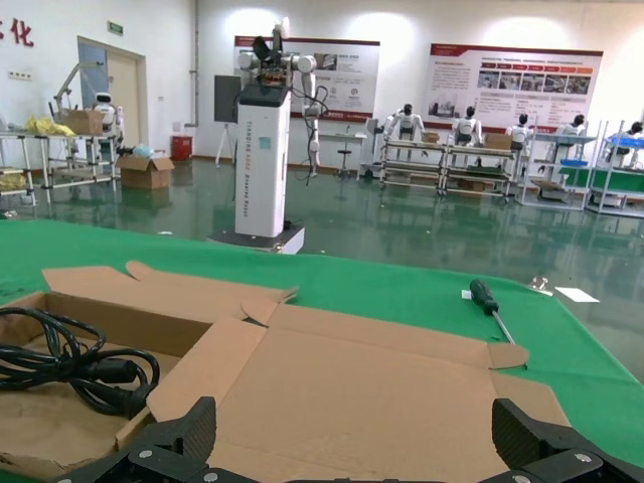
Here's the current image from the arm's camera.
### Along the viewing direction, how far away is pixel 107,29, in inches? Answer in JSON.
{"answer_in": 212.4}

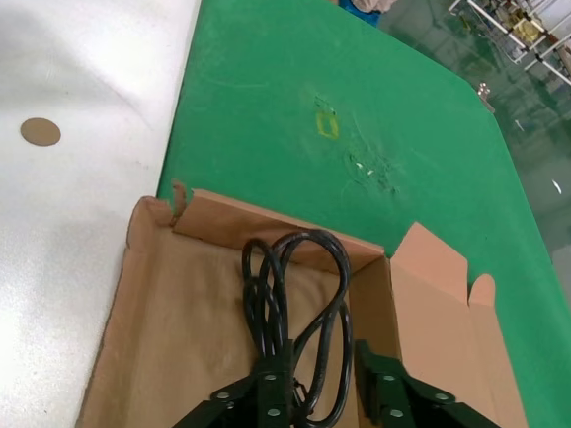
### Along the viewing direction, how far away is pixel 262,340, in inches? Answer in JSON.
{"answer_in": 11.1}

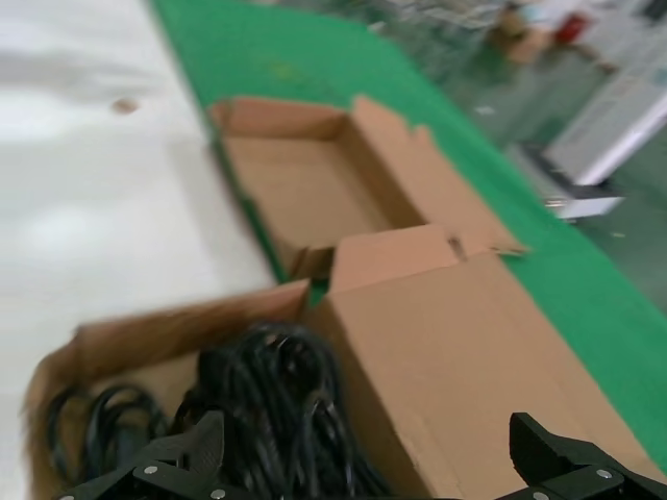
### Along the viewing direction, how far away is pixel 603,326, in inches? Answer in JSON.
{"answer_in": 22.7}

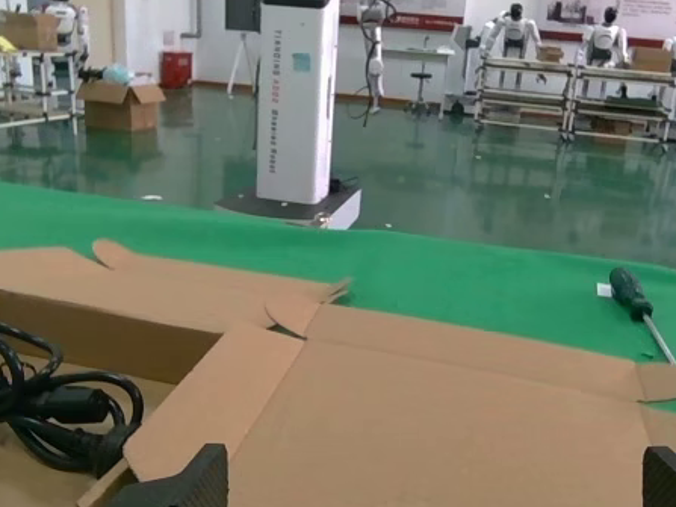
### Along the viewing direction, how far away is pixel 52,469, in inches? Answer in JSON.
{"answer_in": 15.3}

